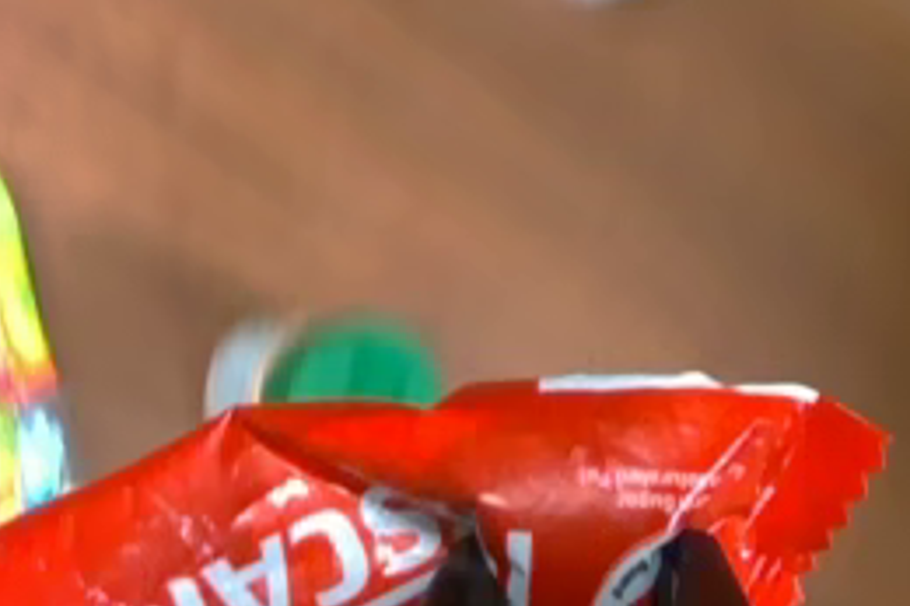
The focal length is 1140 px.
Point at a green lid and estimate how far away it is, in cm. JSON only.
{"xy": [351, 355], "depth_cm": 41.5}
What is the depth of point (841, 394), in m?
0.705
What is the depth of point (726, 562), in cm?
8.6
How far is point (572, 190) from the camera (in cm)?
58.8
